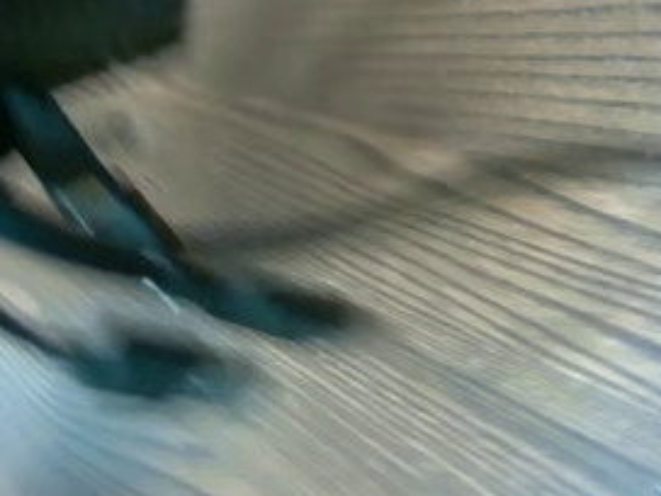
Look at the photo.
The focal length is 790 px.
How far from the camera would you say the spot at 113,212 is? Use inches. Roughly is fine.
6 inches from the camera.
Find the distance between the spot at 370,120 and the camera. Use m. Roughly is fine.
Approximately 0.31 metres.
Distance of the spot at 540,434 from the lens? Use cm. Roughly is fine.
Estimated at 26 centimetres.
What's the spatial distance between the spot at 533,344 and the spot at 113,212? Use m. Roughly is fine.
It's about 0.15 metres.
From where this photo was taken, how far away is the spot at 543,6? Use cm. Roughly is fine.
I'd estimate 26 centimetres.
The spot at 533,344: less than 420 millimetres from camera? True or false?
True
